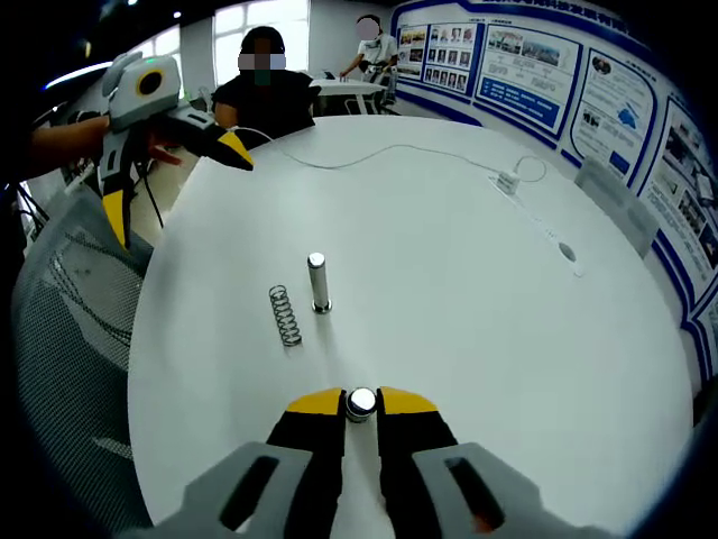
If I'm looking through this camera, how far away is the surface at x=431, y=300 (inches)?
8.1 inches.
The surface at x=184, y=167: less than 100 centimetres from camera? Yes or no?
No.
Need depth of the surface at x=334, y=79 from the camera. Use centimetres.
224.9 centimetres.
